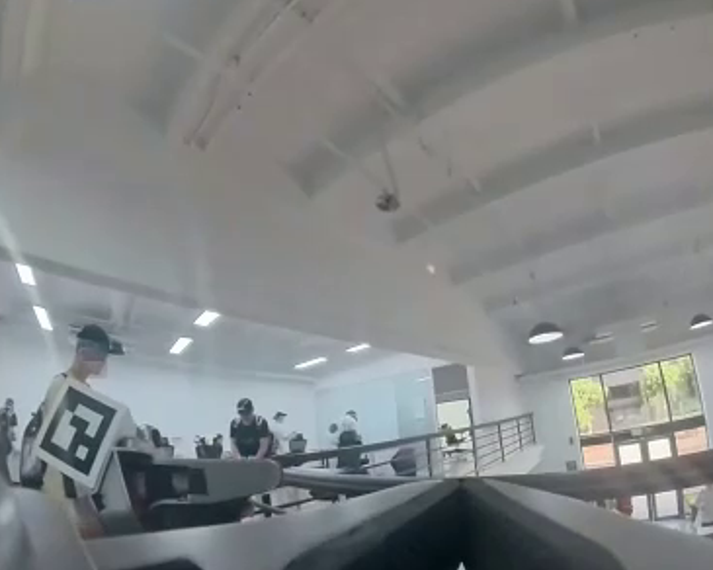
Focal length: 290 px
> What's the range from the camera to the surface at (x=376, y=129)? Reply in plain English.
305 centimeters or so.
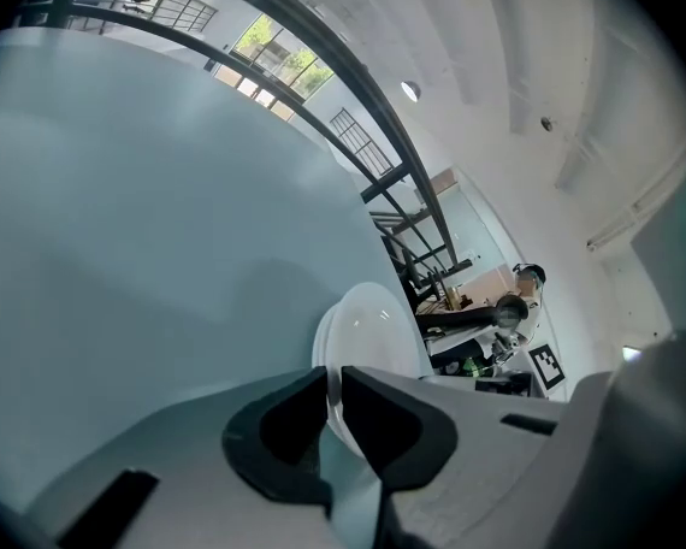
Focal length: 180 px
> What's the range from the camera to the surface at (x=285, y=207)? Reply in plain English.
22 centimeters or so.
